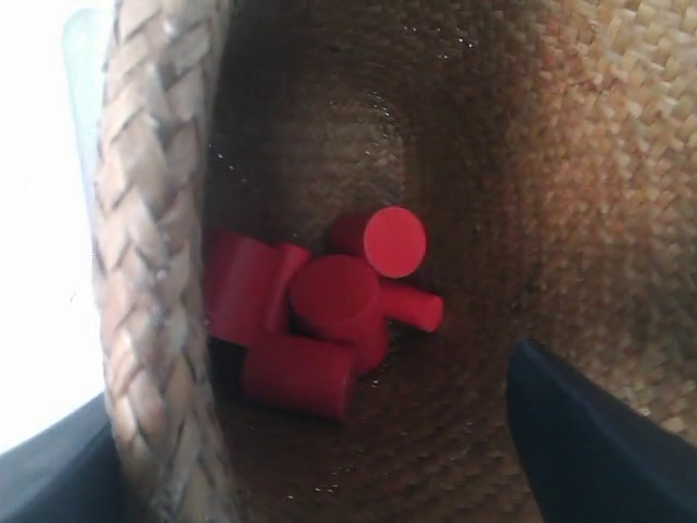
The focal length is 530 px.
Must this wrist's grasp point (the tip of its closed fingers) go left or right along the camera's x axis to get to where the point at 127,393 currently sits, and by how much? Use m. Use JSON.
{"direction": "left", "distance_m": 0.031}

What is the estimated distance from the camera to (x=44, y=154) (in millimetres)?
302

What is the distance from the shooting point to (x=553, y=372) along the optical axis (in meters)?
0.099

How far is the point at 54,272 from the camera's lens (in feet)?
0.974

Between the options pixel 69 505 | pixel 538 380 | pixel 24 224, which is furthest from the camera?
pixel 24 224

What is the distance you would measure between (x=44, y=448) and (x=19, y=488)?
0.43 inches

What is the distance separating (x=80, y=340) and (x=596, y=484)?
286 mm

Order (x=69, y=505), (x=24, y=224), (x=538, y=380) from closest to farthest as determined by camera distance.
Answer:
(x=69, y=505) → (x=538, y=380) → (x=24, y=224)

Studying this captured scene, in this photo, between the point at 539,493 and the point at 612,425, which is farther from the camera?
the point at 539,493

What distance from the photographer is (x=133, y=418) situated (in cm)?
7.4

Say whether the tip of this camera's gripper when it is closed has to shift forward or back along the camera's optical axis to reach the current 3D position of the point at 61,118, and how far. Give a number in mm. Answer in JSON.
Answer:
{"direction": "forward", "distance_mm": 191}

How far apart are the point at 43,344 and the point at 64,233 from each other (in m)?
0.061

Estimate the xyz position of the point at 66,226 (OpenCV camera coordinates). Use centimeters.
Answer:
(-15.7, -0.6, 30.4)

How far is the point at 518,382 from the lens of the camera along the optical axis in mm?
112

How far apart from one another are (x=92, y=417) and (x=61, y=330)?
9.49 inches

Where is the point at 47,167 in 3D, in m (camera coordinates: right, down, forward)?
(-0.167, -0.039, 0.303)

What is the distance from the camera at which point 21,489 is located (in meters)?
0.065

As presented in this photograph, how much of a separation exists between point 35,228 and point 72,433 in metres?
0.252

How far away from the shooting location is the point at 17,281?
286mm

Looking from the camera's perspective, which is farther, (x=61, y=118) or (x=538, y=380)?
(x=61, y=118)

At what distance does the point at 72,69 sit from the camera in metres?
0.318

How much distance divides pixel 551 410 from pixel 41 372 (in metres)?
0.277

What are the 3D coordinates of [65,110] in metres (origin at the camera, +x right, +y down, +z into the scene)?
(-0.162, -0.073, 0.313)

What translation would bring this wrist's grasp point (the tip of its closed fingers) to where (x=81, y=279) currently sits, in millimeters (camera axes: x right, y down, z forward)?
(-151, -8, 185)

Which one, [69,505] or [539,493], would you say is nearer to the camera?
[69,505]

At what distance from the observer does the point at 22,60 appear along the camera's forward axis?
30.3 centimetres

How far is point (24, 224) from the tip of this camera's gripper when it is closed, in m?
0.248
